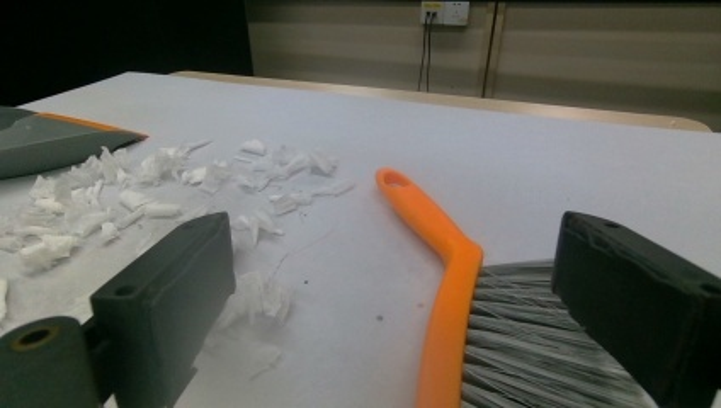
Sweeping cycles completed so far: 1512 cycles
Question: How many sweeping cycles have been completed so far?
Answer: So far, 1512 sweeping cycles have been completed.

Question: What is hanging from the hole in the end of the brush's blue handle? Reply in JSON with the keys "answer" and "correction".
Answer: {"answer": "nothing", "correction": "The brush's handle is orange, not blue, and nothing hangs from its hole."}

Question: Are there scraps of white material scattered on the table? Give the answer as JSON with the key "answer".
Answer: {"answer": "yes"}

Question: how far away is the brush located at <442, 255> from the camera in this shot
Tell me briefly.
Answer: Roughly 209 millimetres from the viewpoint.

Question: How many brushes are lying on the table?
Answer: Just one

